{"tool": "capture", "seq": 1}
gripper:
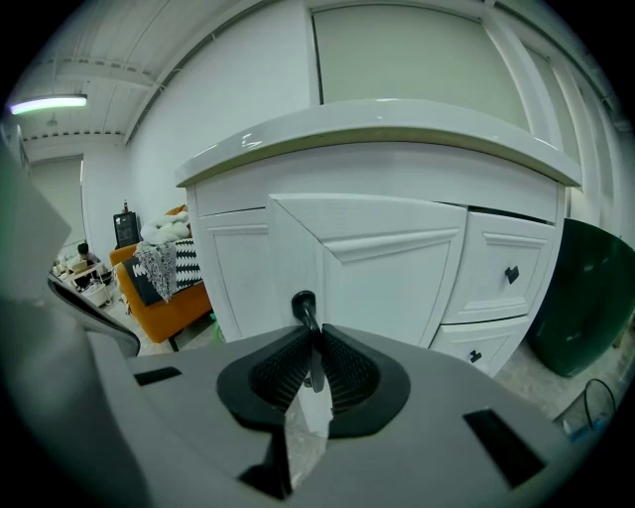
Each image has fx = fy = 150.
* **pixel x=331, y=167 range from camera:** 220 mm.
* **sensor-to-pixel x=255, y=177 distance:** 260 mm.
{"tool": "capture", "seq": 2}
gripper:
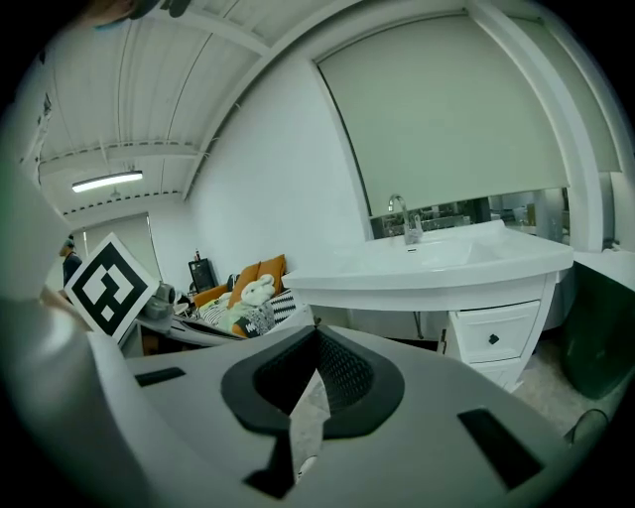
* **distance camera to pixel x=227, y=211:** 1828 mm.
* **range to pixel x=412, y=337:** 828 mm.
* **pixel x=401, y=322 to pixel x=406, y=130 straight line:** 1256 mm.
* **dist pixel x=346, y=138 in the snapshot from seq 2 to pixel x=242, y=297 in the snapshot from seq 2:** 1376 mm.
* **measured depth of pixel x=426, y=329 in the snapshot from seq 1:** 233 mm.
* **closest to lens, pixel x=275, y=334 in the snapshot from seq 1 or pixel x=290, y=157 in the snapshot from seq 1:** Pixel x=275, y=334 in the snapshot from seq 1.
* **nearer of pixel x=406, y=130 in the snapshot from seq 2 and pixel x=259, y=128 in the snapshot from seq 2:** Pixel x=406, y=130 in the snapshot from seq 2.
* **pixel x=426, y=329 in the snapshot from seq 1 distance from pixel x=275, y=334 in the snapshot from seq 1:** 298 mm.
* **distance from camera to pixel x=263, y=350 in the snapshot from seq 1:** 66 mm.
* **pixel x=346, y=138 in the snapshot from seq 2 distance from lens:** 936 mm.
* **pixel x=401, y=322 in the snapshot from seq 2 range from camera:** 863 mm.
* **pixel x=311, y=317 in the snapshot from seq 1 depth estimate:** 105 mm.
